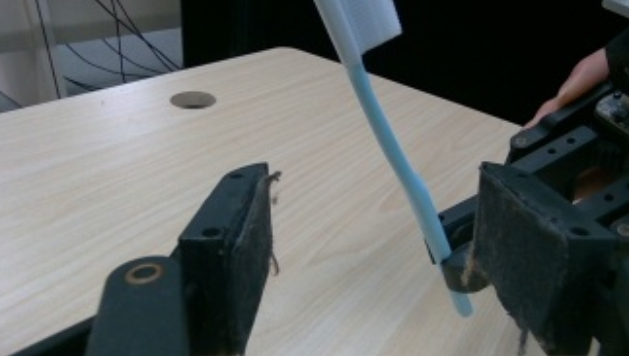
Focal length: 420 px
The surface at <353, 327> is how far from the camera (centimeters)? Depth: 24.3 centimeters.
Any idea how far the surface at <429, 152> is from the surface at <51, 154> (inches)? Just about 13.4 inches.
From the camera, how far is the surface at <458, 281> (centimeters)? I'd say 16.8 centimeters.
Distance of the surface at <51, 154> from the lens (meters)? 0.364 meters or so.
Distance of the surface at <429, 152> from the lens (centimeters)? Its depth is about 42.5 centimeters.
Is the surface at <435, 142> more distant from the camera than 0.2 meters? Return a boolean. True
